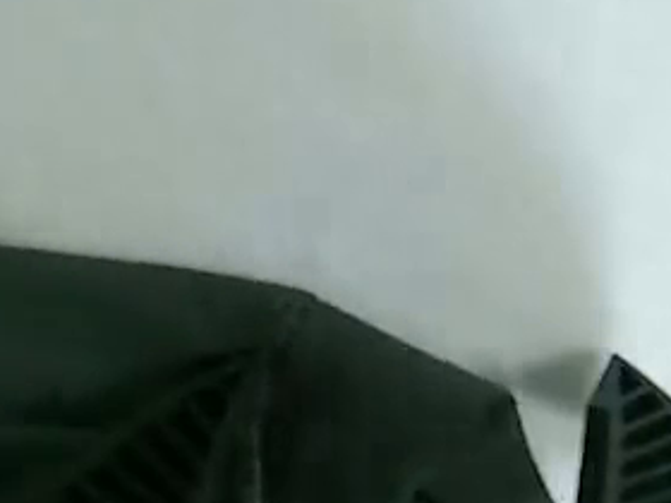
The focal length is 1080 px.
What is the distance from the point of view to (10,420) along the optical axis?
132 millimetres

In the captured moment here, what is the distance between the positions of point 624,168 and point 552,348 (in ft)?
0.077

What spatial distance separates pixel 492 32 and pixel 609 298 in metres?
0.035

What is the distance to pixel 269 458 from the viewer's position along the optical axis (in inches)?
4.94

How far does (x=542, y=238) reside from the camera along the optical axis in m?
0.124

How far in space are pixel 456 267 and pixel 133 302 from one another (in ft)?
0.125

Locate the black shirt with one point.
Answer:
(46, 377)

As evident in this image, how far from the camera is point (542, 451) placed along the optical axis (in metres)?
0.132

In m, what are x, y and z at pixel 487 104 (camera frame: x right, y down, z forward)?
(0.017, -0.016, 0.119)

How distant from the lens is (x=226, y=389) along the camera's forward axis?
0.395ft

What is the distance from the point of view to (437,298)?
0.127 meters

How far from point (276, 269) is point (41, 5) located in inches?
1.53

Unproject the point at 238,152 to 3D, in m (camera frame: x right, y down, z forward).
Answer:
(-0.011, -0.011, 0.121)

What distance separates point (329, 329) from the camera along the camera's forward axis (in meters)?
0.130

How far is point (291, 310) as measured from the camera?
0.127 meters
